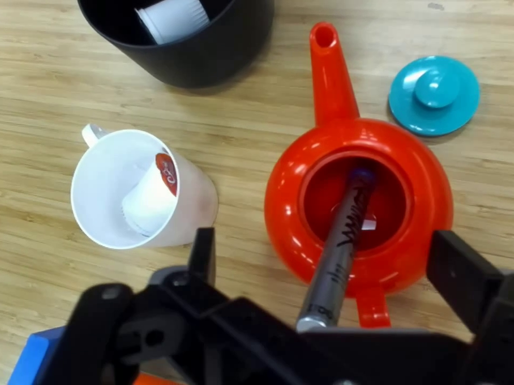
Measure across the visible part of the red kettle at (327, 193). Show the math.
Real size ≈ 9.2 cm
Opposite edges: (270, 239), (407, 132)
Size in pixels = sqrt((407 - 270)^2 + (239 - 132)^2) = 174 px
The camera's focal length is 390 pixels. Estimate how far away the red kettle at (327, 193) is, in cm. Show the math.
Depth = focal length * real size / size in pixels = 390 * 9.2 / 174 = 20.6 cm
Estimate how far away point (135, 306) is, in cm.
11.0
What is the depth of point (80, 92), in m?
0.35
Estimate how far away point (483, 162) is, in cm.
26.3
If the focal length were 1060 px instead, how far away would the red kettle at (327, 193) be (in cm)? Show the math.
Depth = focal length * real size / size in pixels = 1060 * 9.2 / 174 = 56.0 cm
